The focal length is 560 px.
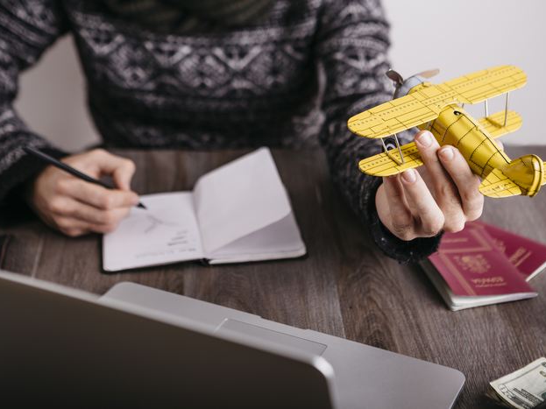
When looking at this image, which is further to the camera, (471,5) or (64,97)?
(64,97)

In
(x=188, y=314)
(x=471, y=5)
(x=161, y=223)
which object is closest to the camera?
(x=188, y=314)

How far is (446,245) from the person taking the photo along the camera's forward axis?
0.89 meters

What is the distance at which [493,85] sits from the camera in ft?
2.13

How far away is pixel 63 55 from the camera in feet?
6.19

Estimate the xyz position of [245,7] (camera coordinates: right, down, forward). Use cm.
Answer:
(-5, -39, 113)

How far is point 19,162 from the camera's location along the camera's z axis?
0.98 meters

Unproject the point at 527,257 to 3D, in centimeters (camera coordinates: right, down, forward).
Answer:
(40, 8, 88)

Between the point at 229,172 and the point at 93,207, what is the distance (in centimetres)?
24

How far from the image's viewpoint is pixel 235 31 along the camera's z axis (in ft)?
3.91

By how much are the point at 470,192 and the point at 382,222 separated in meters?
0.17

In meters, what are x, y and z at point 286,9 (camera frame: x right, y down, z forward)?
(0.03, -0.41, 1.18)

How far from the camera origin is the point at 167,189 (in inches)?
41.4

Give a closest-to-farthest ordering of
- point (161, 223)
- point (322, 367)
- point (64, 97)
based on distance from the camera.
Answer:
point (322, 367) → point (161, 223) → point (64, 97)

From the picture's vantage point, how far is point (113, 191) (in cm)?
94

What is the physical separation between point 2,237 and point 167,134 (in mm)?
489

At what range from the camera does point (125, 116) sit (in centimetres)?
132

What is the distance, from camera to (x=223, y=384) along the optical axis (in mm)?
399

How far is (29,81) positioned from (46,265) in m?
1.28

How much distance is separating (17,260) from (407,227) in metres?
0.61

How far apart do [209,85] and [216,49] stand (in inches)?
3.1

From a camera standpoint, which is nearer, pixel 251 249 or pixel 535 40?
pixel 251 249
